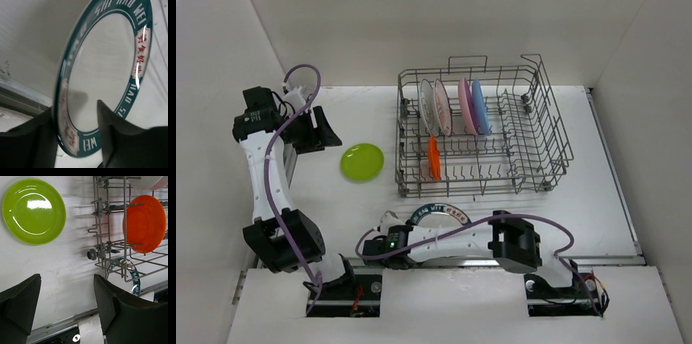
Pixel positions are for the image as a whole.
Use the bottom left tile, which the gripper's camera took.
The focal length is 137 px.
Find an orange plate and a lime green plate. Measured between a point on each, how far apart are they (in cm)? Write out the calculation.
Orange plate: pixel (144, 223), depth ≈ 33.1 cm
Lime green plate: pixel (34, 210), depth ≈ 33.2 cm
Difference across the image ≈ 27.0 cm
Depth difference = 33.2 - 33.1 = 0.1 cm
Distance = sqrt(difference across the image^2 + depth difference^2) = sqrt(27.0^2 + 0.1^2) = 27.0 cm
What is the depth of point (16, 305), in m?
0.086
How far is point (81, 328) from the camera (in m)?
0.481
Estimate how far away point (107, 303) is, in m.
0.091
